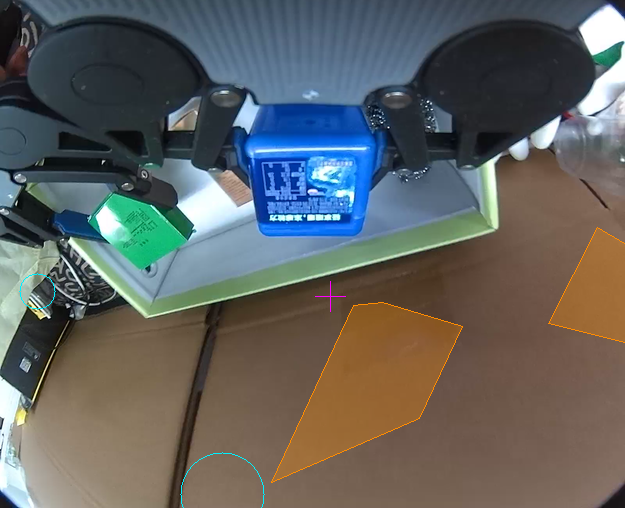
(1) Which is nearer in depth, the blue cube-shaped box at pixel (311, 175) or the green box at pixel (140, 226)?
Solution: the blue cube-shaped box
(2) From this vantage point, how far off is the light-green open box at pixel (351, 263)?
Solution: 163 mm
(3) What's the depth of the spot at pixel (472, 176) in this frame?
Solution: 138 mm
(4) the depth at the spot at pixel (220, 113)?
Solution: 65 mm
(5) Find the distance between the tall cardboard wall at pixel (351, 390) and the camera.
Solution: 145 mm
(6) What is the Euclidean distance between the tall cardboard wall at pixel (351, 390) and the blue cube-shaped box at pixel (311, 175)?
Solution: 113 mm
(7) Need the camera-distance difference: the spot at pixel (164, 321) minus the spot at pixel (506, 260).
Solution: 138 mm
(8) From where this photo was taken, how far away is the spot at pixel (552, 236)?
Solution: 132 mm
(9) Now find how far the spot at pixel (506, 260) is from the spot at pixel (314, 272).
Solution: 117 mm
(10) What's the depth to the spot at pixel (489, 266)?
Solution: 148 mm
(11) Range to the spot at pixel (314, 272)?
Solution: 171 mm
